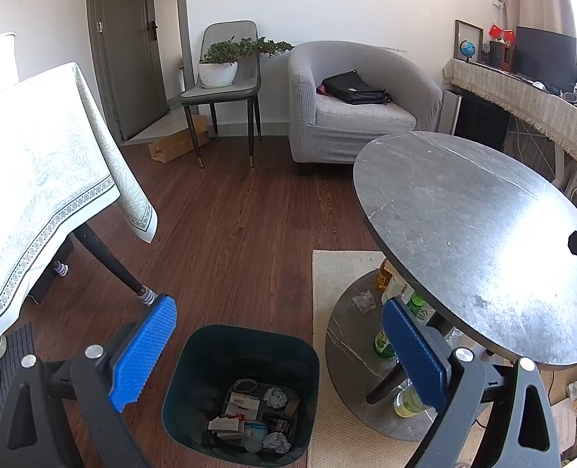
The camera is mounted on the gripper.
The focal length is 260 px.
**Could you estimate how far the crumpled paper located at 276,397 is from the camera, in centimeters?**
53.7 centimeters

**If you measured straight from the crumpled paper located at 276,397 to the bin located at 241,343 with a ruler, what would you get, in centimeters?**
21.8 centimeters

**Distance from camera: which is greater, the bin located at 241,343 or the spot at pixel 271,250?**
the spot at pixel 271,250

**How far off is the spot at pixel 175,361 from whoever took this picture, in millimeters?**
621 millimeters

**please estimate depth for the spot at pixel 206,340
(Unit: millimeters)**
424 millimeters

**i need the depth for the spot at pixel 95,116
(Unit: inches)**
14.0 inches

